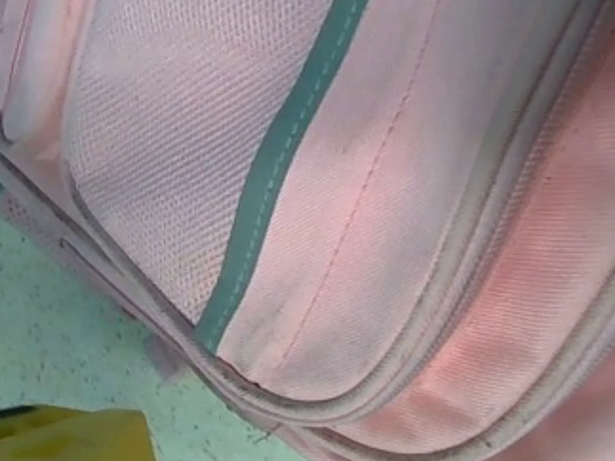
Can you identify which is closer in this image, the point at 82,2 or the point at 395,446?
the point at 395,446

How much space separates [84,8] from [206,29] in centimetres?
6.0

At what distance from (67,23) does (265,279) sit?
12.1cm

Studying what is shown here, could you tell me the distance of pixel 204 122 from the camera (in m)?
0.204

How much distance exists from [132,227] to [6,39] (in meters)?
0.114

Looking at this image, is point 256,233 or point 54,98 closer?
point 256,233

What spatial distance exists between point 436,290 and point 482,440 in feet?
0.129

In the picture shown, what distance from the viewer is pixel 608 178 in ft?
0.443

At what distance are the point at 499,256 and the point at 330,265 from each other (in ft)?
0.136

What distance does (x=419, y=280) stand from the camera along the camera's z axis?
0.167 m

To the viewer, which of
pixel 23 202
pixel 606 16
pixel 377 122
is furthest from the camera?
pixel 23 202

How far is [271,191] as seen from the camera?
0.184 meters

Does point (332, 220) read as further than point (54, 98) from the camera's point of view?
No

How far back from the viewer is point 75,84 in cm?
24.1

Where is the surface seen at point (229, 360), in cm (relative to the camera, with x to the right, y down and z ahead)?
(-2.0, 3.5, 21.1)

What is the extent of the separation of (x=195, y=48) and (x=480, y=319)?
104mm

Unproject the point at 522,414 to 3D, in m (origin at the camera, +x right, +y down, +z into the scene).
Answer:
(0.048, 0.041, 0.164)

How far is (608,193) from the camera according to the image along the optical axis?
5.33 inches

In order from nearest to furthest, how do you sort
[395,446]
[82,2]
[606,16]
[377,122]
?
[606,16], [377,122], [395,446], [82,2]

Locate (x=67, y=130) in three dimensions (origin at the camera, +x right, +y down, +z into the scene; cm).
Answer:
(-7.5, -3.2, 24.8)

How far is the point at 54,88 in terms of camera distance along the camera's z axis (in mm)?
270

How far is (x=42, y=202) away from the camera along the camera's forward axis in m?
0.288

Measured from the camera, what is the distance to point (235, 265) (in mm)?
198
